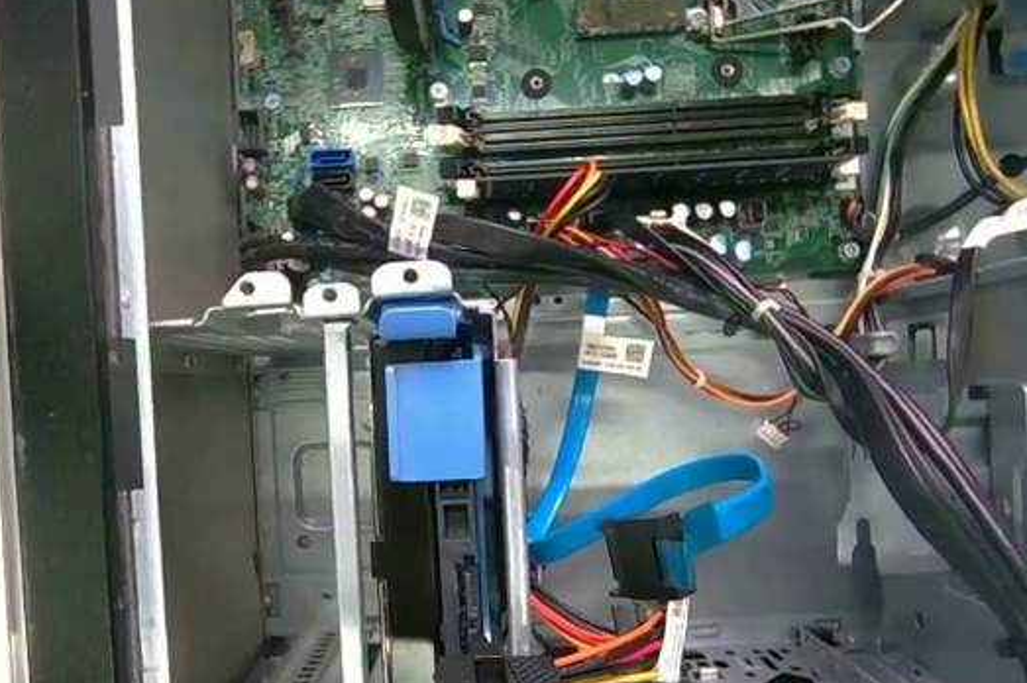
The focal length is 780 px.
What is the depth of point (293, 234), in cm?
29.4
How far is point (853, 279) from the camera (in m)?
0.31
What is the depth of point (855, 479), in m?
0.26
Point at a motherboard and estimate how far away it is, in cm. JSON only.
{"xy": [452, 55], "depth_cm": 30.9}
